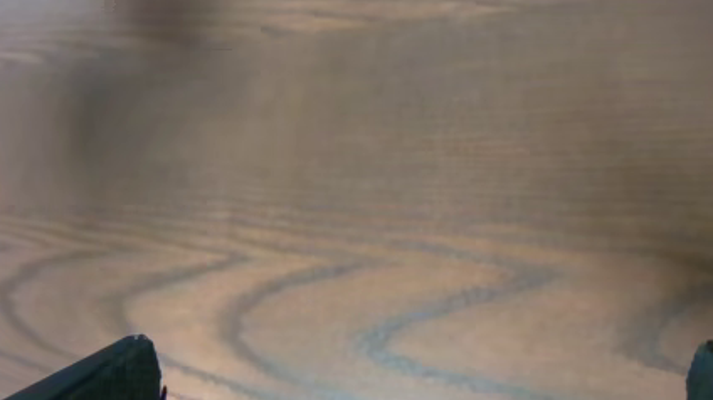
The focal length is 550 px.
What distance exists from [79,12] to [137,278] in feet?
1.016

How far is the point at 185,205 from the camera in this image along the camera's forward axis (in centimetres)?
40.0

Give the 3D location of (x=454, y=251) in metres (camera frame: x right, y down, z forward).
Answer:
(0.056, 0.029, 0.305)

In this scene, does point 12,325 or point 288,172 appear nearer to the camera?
point 288,172

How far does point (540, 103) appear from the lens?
318mm

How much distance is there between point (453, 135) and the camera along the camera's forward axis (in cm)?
33.5

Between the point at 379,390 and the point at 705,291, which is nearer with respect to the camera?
the point at 705,291

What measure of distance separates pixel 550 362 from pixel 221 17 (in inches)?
14.70

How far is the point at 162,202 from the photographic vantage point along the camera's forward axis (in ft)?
1.347

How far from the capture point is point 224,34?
45.7 cm

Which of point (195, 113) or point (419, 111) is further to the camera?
point (195, 113)

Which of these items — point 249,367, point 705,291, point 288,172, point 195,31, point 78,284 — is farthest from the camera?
point 195,31

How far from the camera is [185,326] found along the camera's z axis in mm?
360

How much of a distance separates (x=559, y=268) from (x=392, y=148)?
12.9 centimetres

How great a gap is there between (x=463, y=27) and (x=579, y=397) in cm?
24.2

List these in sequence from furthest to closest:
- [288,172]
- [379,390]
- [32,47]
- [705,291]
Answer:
1. [32,47]
2. [288,172]
3. [379,390]
4. [705,291]

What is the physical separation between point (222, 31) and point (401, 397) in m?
0.325

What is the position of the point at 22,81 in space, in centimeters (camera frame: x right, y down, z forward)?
(-31.2, -11.2, 54.5)

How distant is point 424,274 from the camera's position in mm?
308

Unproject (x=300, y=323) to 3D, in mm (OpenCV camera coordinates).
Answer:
(-32, 72, 328)

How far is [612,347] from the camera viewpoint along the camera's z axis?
254 mm

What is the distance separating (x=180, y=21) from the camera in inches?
19.17

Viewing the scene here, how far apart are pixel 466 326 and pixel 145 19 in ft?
1.327
